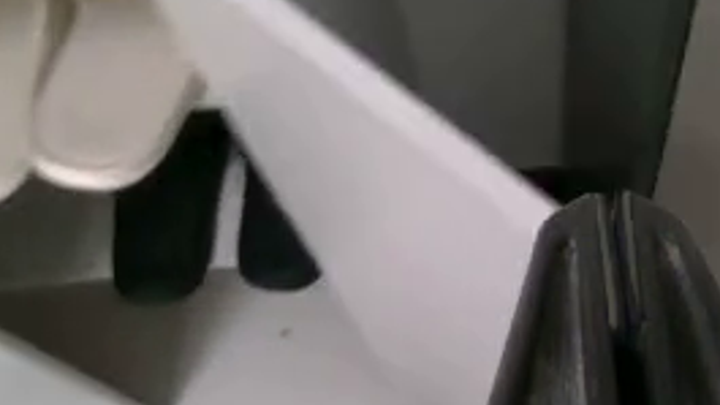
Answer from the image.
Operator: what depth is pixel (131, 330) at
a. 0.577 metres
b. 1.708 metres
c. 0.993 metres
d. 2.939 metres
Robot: c
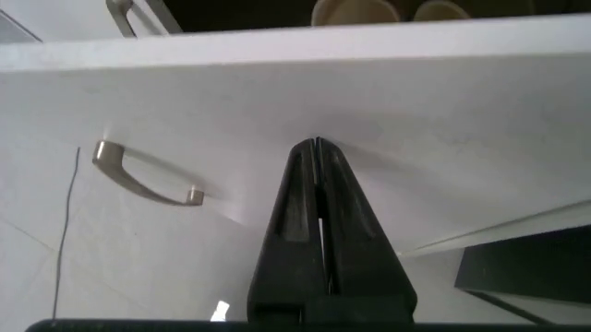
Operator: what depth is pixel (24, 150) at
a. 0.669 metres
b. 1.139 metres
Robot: b
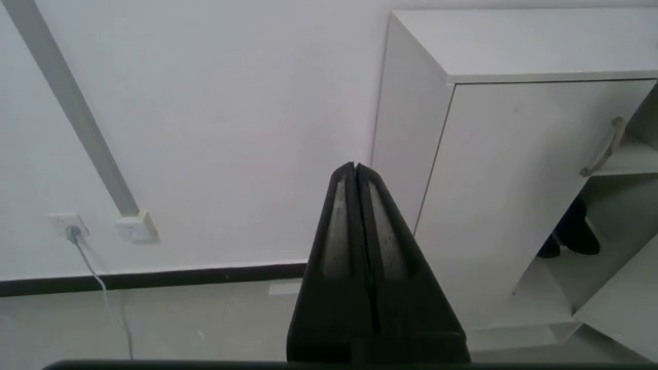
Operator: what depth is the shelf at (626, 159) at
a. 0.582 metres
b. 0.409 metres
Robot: a
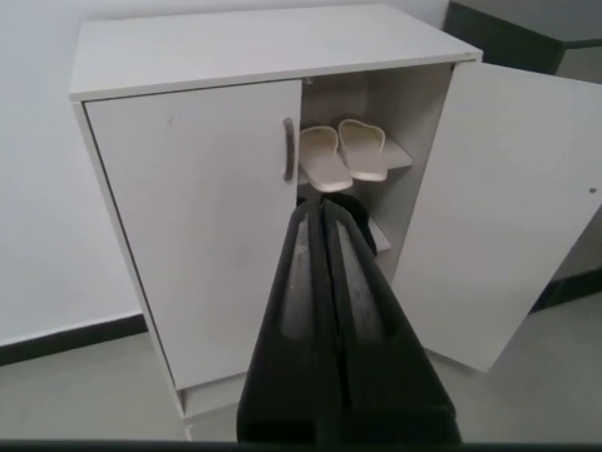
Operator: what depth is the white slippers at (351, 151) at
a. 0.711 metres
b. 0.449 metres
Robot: a
